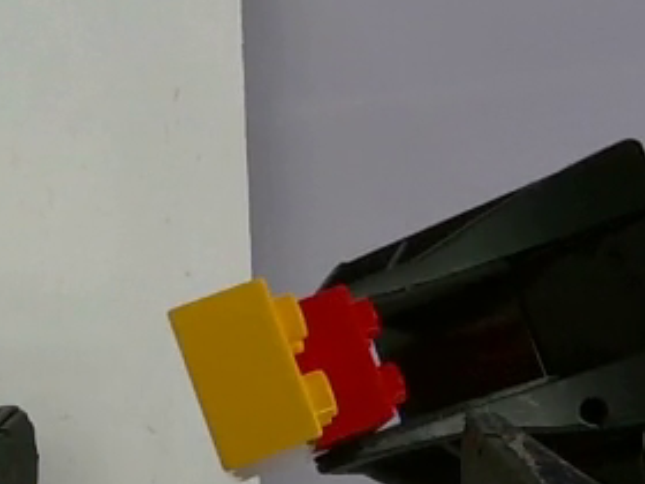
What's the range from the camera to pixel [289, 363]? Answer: 7 in.
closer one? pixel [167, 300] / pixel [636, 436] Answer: Pixel [636, 436] sits closer.
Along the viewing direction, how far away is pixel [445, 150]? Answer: Somewhere near 36 in.
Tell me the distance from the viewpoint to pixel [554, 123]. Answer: Roughly 35 in from the viewpoint.
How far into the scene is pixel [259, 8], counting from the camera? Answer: The camera is 38 in from pixel [259, 8].
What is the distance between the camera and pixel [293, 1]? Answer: The camera is 38 in from pixel [293, 1].
